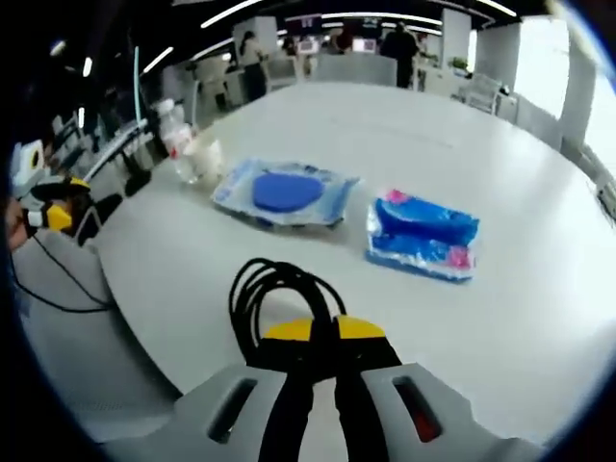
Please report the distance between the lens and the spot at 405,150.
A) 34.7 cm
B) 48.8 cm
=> A)
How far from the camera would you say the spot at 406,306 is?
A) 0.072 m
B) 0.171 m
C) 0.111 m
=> B)
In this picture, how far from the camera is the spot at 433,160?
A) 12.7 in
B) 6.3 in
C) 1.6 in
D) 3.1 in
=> A)
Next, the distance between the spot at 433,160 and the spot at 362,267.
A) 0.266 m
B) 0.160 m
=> A)
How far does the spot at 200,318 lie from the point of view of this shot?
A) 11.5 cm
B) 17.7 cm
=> B)
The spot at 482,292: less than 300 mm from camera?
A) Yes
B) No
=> A)
